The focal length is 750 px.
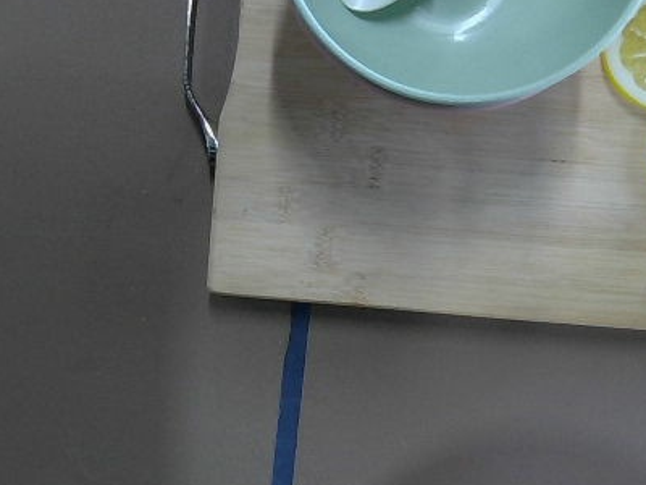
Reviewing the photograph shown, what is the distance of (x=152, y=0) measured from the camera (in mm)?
340

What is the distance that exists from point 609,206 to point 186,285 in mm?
196

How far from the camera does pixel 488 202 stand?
0.339m

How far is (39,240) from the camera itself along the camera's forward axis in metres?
0.340

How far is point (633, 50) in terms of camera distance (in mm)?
339

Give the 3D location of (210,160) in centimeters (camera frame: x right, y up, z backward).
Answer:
(-5.1, 3.7, -33.9)

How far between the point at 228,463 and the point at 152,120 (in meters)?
0.162

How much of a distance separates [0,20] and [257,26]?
118 millimetres

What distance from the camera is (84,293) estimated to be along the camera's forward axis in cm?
34.1

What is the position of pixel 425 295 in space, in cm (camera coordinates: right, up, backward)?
(4.6, -2.4, -34.0)

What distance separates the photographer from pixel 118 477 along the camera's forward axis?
1.125 feet

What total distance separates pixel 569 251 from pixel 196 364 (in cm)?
17.8

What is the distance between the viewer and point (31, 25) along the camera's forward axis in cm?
33.8

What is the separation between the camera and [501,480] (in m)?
0.350

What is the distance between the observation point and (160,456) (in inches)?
13.53

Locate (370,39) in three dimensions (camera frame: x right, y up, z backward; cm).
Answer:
(1.9, 8.2, -30.5)

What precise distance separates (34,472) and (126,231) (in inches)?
4.70

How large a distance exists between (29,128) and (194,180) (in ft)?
0.258
